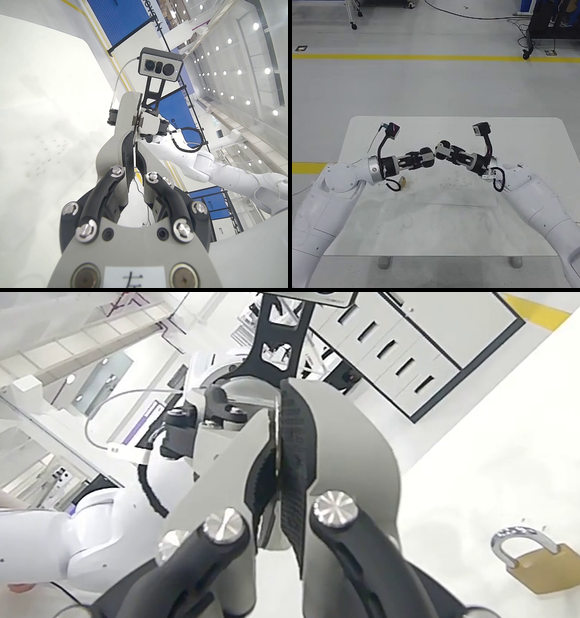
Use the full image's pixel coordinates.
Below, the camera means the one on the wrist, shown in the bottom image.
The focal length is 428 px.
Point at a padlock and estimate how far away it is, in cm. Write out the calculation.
Pixel: (543, 566)
Opposite edges: (501, 530), (573, 587)
Size in pixels = √((573 − 501)² + (587 − 530)²) = 92 px
Physical size ≈ 5.5 cm
Depth = focal length × physical size ÷ size in pixels = 428 × 5.5 ÷ 92 = 25.6 cm
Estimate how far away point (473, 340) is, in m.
2.100
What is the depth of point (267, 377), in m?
0.271
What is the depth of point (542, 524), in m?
0.316
